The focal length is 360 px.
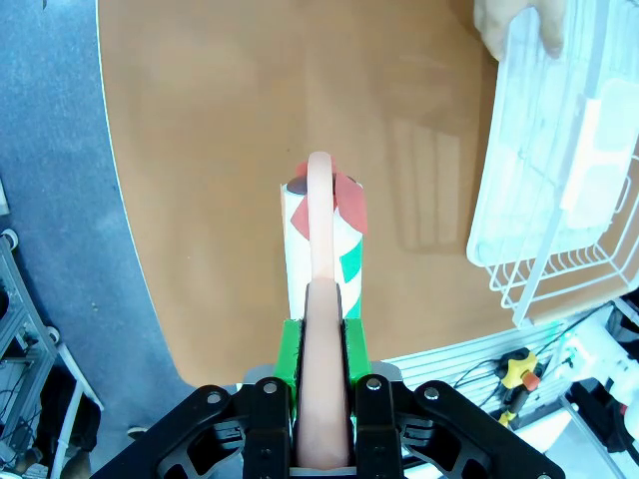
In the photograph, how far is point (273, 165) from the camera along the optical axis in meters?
0.385

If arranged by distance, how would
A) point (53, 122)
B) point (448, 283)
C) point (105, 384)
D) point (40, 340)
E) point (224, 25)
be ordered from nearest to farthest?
point (224, 25) → point (448, 283) → point (53, 122) → point (40, 340) → point (105, 384)

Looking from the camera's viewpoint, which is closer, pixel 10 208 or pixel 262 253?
pixel 262 253

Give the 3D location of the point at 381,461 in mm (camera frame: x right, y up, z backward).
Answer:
(15, -52, -75)

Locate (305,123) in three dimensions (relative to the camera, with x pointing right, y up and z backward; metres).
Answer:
(-0.015, 0.130, -0.371)

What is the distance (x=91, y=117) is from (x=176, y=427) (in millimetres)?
1131

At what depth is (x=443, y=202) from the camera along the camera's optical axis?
44.4 centimetres

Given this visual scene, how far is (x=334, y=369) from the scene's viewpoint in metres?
0.115

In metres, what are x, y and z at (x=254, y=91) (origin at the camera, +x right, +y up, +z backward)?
(-0.067, 0.158, -0.346)

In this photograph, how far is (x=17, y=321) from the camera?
0.933 m

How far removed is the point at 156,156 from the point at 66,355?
1.321 meters

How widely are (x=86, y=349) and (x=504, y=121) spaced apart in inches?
62.45

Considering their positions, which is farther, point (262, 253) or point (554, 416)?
point (554, 416)

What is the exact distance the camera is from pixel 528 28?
33.3 centimetres

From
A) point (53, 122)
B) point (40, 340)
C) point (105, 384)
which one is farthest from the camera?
point (105, 384)

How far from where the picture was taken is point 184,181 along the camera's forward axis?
1.224 feet

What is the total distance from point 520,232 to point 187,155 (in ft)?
1.518

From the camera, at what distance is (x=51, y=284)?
1.095 metres

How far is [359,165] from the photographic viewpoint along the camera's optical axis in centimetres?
40.4

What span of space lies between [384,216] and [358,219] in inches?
10.79

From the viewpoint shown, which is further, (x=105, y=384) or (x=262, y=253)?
(x=105, y=384)

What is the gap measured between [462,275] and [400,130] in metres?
0.241

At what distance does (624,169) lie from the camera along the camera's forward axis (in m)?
0.462
